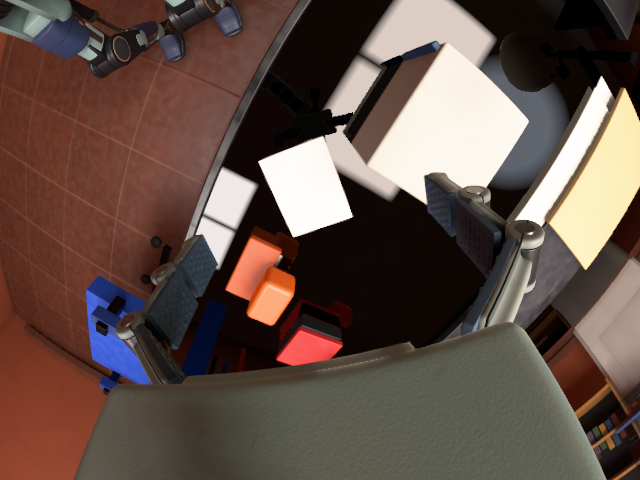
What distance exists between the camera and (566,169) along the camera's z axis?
1.148 ft

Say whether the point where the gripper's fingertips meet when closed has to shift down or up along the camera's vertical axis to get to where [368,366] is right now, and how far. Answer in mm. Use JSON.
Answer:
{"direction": "down", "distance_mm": 32}

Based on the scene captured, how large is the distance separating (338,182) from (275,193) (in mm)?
86

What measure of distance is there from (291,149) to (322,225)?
0.378ft

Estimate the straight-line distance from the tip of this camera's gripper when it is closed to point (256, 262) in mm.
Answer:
262

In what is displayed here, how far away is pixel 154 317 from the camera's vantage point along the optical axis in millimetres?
110

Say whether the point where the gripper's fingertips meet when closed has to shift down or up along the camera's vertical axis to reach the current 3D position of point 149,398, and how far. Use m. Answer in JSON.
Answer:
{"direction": "down", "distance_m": 0.044}

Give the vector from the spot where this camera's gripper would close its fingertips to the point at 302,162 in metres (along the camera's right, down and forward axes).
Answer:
(-0.019, -0.089, 0.190)

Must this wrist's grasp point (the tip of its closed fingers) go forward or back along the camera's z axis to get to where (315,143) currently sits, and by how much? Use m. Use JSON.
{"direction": "forward", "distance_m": 0.179}

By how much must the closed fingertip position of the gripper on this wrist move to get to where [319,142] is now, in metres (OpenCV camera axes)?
(0.003, -0.112, 0.178)

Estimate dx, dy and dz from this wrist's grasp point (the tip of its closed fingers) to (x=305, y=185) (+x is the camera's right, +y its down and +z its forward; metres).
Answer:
(-0.015, -0.061, 0.205)

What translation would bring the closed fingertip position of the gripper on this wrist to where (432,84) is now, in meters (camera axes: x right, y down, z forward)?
(0.101, -0.123, 0.040)

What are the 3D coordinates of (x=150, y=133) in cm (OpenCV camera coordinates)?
(-73.3, -46.1, 103.6)

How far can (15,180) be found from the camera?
1.058m

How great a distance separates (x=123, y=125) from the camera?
100.5 cm

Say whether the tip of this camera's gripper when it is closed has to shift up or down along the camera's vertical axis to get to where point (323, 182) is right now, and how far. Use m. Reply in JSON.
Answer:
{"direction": "up", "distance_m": 0.065}

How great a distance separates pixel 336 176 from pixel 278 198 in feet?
0.274

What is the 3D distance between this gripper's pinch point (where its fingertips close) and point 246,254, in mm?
258

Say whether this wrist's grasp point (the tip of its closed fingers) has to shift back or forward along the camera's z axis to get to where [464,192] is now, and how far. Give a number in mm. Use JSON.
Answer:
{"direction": "back", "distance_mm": 47}

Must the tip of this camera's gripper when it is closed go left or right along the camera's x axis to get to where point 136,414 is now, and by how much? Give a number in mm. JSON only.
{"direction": "left", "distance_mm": 34}
